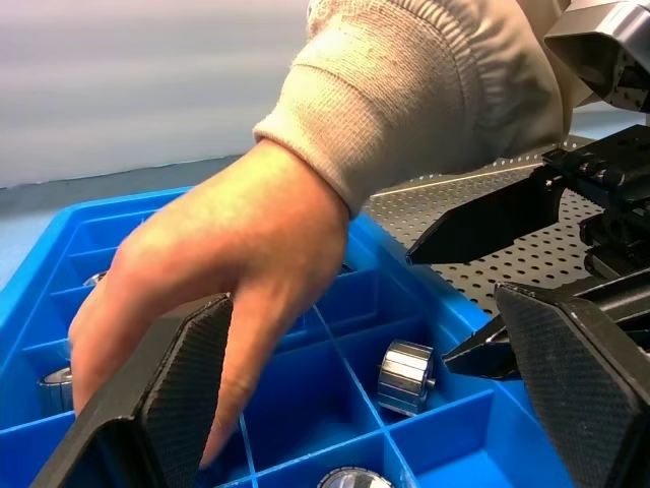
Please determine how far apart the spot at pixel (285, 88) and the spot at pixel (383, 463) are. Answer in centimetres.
Just about 15.1 cm.
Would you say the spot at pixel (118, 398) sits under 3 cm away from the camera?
No.
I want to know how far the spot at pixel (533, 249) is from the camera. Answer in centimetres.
It's 35.1 cm away.
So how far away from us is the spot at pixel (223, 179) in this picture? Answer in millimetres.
The camera is 147 mm from the spot at pixel (223, 179).
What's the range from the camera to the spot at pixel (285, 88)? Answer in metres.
That's 0.158 m.
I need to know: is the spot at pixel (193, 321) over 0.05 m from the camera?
Yes.
